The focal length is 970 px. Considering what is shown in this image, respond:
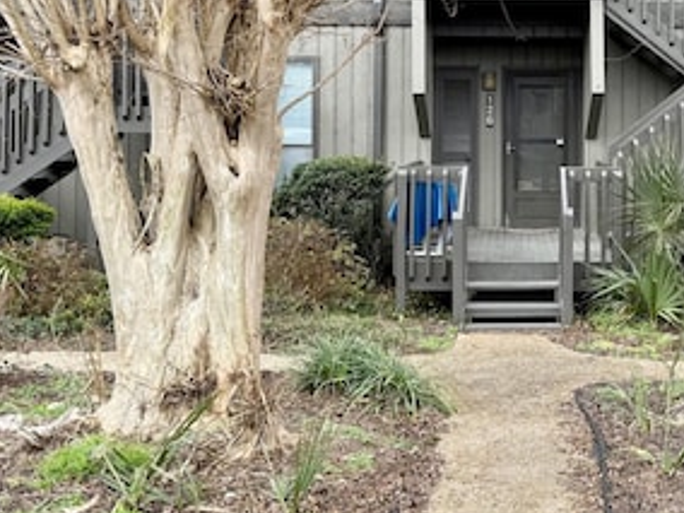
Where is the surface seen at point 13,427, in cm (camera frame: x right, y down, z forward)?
(-170, 87, 560)

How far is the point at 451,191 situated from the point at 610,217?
174 centimetres

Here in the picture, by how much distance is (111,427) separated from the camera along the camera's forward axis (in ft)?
17.0

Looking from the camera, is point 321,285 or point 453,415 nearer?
point 453,415

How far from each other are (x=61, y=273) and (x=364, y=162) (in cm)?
326

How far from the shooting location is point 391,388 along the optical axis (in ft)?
20.4

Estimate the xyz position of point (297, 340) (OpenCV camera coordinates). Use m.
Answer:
(-0.34, 0.67, 8.27)

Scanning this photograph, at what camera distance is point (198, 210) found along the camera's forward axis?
519 cm

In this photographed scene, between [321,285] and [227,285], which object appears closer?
[227,285]

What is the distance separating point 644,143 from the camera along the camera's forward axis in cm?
908

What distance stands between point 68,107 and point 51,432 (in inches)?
64.5

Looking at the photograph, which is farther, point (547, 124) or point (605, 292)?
point (547, 124)

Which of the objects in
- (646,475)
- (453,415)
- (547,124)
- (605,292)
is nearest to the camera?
(646,475)

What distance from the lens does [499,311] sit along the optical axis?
904 cm

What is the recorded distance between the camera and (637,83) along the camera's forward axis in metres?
11.3

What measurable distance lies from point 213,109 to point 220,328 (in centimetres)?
111

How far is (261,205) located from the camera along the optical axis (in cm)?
509

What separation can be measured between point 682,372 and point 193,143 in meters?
4.10

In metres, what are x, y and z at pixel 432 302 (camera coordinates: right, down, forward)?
(0.93, 0.45, 9.87)

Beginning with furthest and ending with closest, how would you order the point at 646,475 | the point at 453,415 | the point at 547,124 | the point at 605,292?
the point at 547,124, the point at 605,292, the point at 453,415, the point at 646,475

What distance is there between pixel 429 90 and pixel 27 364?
587cm

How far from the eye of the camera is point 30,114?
10.9m

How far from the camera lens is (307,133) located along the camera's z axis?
11705 mm
